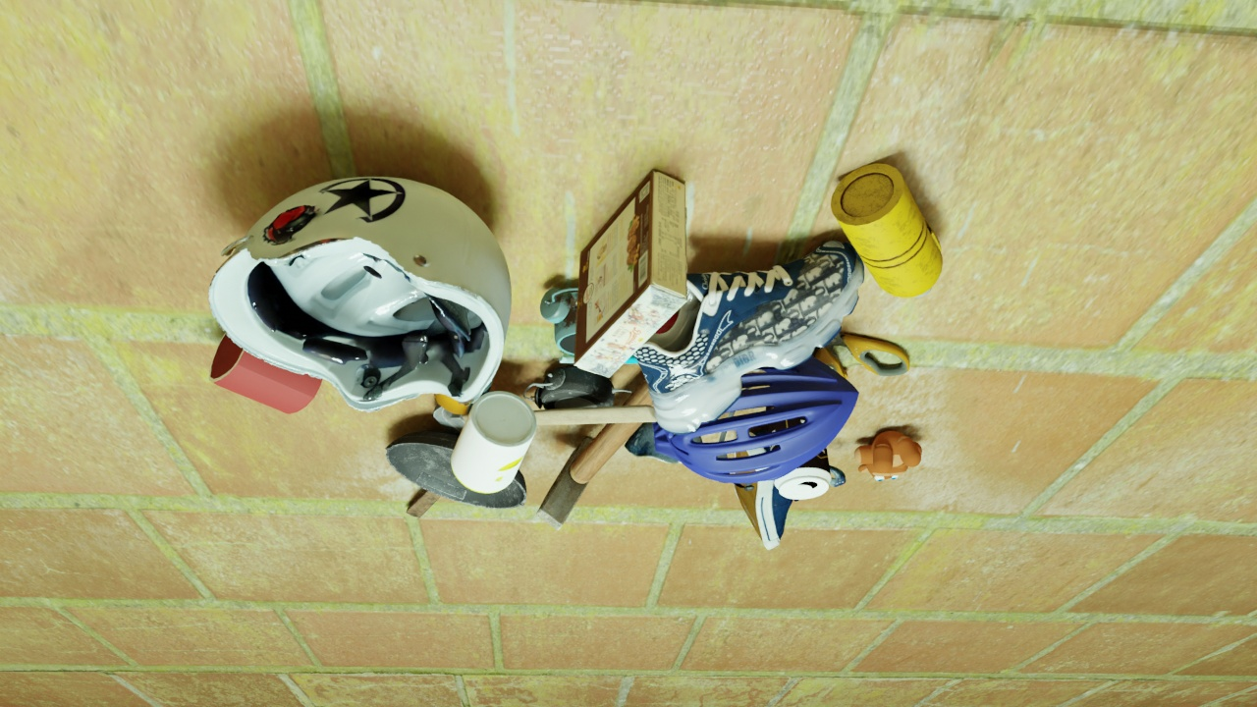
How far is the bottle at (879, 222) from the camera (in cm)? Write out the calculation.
Endpoints: (854, 169), (922, 293)
Actual size ≈ 13.9 cm
Size in pixels = √((922 − 854)² + (293 − 169)²) = 141 px
Focal length ≈ 900 px
Depth = focal length × actual size ÷ size in pixels = 900 × 13.9 ÷ 141 = 88.7 cm
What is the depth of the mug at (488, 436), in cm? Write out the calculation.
Endpoints: (514, 393), (473, 492)
Actual size ≈ 12.8 cm
Size in pixels = √((514 − 473)² + (492 − 393)²) = 107 px
Depth = focal length × actual size ÷ size in pixels = 900 × 12.8 ÷ 107 = 107.7 cm
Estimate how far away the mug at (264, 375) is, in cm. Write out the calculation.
Endpoints: (214, 356), (311, 401)
Actual size ≈ 12.4 cm
Size in pixels = √((311 − 214)² + (401 − 356)²) = 107 px
Depth = focal length × actual size ÷ size in pixels = 900 × 12.4 ÷ 107 = 104.3 cm
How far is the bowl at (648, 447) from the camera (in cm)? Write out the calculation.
Endpoints: (625, 444), (678, 462)
Actual size ≈ 7.4 cm
Size in pixels = √((678 − 625)² + (462 − 444)²) = 56 px
Depth = focal length × actual size ÷ size in pixels = 900 × 7.4 ÷ 56 = 118.9 cm
